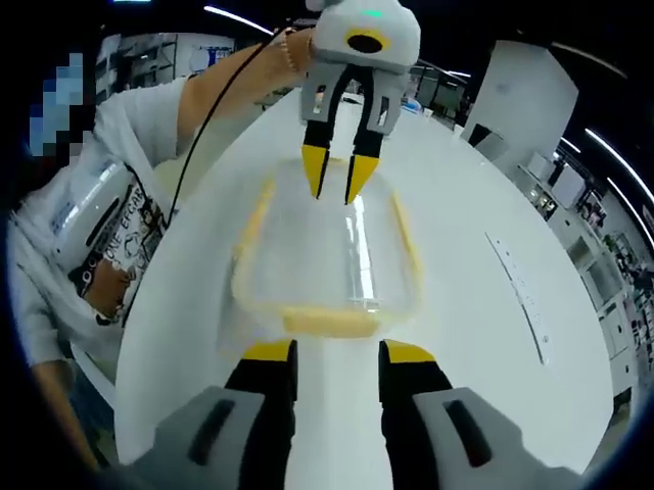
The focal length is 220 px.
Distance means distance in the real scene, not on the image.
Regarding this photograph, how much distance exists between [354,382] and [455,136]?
58.76 inches

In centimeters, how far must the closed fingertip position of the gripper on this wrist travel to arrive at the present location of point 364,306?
9.4

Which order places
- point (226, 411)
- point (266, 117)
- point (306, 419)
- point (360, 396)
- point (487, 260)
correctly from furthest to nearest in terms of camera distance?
point (266, 117), point (487, 260), point (360, 396), point (306, 419), point (226, 411)

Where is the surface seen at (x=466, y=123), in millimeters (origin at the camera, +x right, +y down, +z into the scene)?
(2021, -1998, 2545)

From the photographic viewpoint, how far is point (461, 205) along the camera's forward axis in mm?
430

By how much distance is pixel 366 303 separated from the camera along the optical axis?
0.22m

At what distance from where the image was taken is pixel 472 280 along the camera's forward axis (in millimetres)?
278

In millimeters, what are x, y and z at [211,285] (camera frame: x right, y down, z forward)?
(-136, 39, 198)

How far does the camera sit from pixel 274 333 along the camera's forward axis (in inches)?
7.17

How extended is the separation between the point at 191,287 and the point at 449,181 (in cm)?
60.6

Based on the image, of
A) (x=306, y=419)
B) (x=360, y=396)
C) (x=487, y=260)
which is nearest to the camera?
(x=306, y=419)

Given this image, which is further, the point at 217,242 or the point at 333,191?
the point at 333,191

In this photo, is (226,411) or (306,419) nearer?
(226,411)

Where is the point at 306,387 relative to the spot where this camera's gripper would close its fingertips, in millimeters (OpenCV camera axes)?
(-39, 63, 27)

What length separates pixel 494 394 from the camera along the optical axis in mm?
160

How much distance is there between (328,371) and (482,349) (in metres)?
0.19

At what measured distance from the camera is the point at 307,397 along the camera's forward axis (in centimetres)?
14.9

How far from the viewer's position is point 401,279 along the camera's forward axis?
255 mm

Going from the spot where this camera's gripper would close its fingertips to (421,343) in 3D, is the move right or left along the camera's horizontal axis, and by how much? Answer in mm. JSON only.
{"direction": "right", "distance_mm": 76}

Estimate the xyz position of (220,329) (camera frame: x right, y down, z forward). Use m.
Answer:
(-0.112, 0.076, 0.171)

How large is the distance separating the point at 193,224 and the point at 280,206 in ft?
0.43

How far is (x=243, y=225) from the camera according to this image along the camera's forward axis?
26.4 cm

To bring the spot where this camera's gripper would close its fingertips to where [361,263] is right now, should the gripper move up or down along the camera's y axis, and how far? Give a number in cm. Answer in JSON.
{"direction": "up", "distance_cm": 3.7}

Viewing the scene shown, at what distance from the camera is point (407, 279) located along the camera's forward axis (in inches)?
10.12

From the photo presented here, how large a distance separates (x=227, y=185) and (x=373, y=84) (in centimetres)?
28.0

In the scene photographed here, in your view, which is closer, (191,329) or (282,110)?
(191,329)

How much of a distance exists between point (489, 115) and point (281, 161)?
3.27 meters
